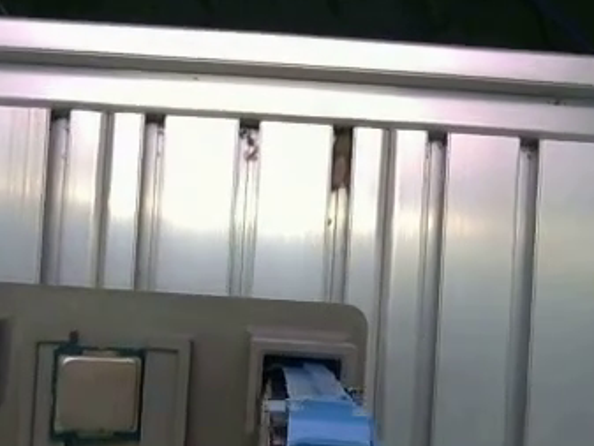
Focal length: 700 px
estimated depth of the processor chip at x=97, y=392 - 0.269 m.
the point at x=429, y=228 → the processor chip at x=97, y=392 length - 0.153 m.
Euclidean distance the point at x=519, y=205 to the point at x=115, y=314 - 0.177 m.
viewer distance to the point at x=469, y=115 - 0.306 m.
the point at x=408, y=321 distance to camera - 0.296 m.
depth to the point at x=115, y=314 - 0.281 m.
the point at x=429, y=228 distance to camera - 0.302 m.
